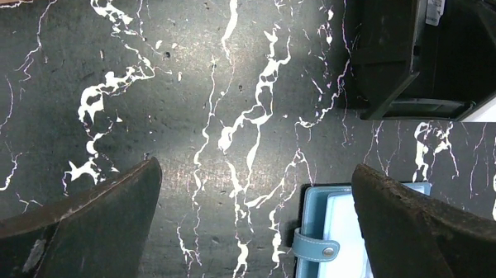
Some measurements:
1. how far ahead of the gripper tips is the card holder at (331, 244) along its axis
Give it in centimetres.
2.3 centimetres
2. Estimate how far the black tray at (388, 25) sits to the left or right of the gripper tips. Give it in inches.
right by 4.2 inches
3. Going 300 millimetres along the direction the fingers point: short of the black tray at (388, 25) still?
no
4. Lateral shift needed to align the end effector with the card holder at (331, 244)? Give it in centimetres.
right by 6.6 centimetres
